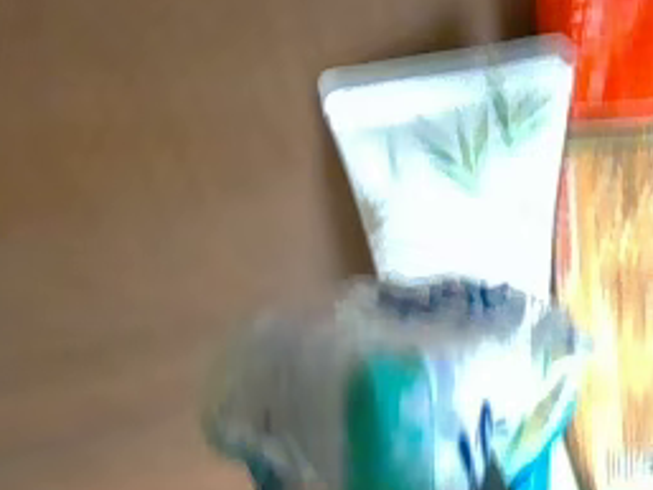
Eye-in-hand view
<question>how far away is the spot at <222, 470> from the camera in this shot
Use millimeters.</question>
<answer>Approx. 272 millimeters.</answer>
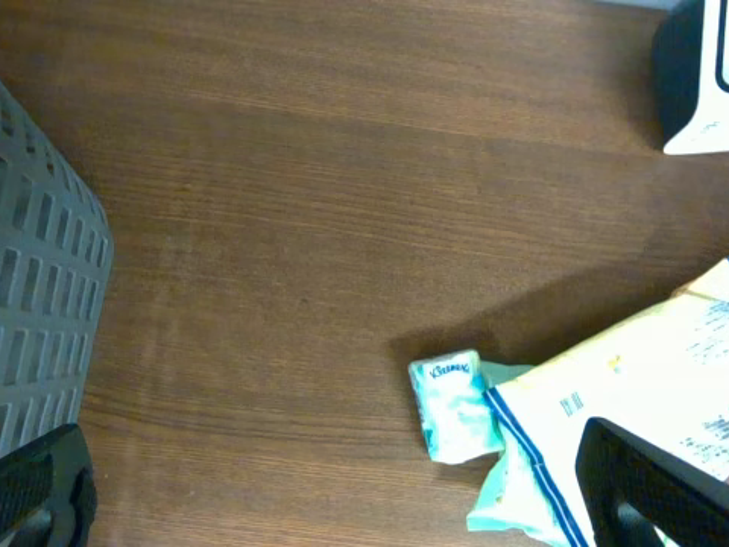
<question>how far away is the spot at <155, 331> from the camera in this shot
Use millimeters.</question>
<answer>Approx. 380 millimeters.</answer>
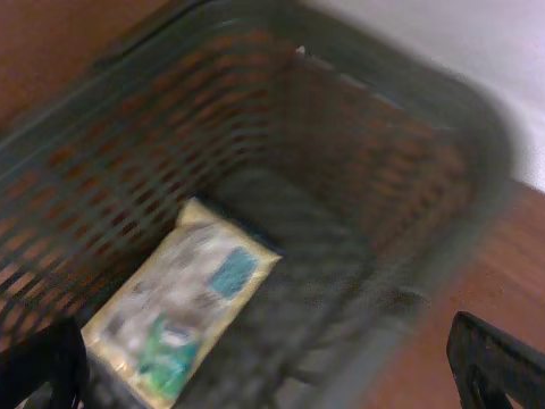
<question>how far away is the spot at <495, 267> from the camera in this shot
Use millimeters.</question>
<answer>Approx. 488 millimeters.</answer>
